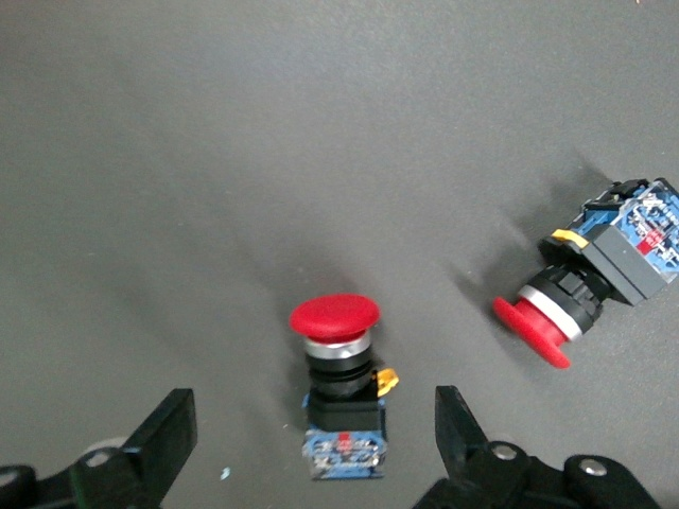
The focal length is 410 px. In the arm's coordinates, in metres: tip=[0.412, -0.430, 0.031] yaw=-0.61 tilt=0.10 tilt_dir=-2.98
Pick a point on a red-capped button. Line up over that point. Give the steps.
Red-capped button: at (340, 393)
Going straight down, the gripper lands at: (319, 406)
Error right in the picture ≈ 0.009 m
Error up in the picture ≈ 0.005 m
Picture right, in the arm's axes = (cos(yaw), sin(yaw)) = (cos(-0.61), sin(-0.61)) = (0.820, -0.573)
Picture up, in the arm's axes = (-sin(yaw), cos(yaw)) = (0.573, 0.820)
Move = error right · picture right + error up · picture up = 0.009 · (0.820, -0.573) + 0.005 · (0.573, 0.820) = (0.010, -0.001) m
Target = tip + move = (0.412, -0.430) + (0.010, -0.001) = (0.422, -0.431) m
Length of the move = √(0.010² + (-0.001)²) = 0.010 m
Already lined up (within 0.02 m)? 0.010 < 0.02, so yes
